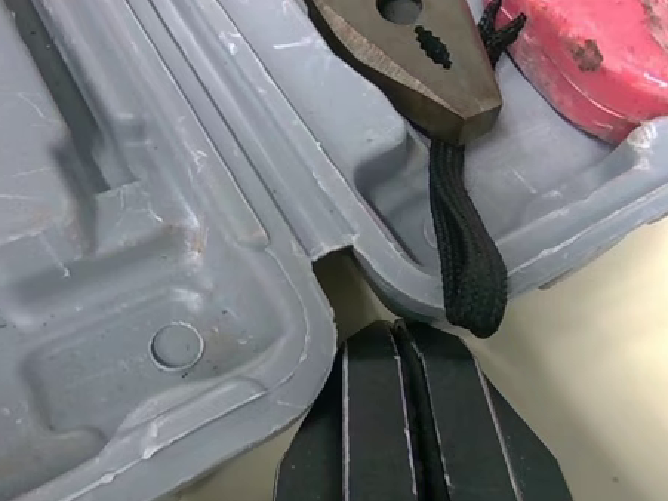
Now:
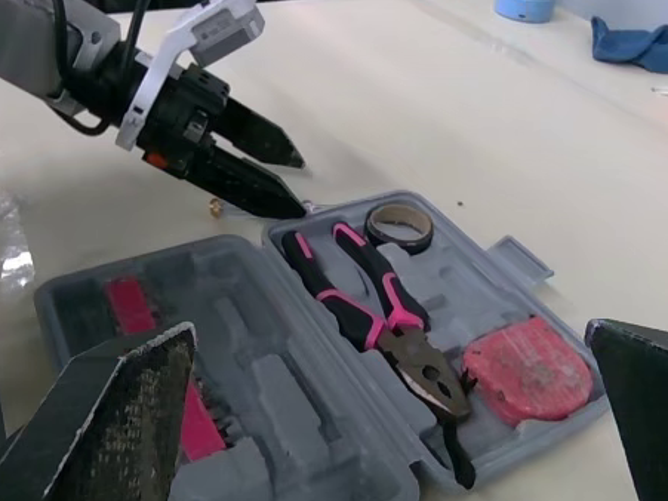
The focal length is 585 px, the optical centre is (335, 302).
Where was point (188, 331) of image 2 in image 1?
on the gripper
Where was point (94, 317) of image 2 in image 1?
out of view
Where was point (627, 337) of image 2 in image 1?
on the gripper
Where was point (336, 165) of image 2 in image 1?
out of view
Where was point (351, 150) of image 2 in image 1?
out of view
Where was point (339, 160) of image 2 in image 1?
out of view
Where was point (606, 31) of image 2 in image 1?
out of view
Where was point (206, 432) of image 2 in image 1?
out of view
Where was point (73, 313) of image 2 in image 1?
out of view
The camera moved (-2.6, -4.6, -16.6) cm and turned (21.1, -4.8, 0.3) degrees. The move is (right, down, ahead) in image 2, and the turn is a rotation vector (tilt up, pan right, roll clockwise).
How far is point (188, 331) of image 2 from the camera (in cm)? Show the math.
Match in image 1: it moves with the camera, so can't triangulate
Estimated depth ≈ 10.3 cm
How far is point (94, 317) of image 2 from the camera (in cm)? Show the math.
Match in image 1: out of view, so can't triangulate
Estimated depth ≈ 30.6 cm
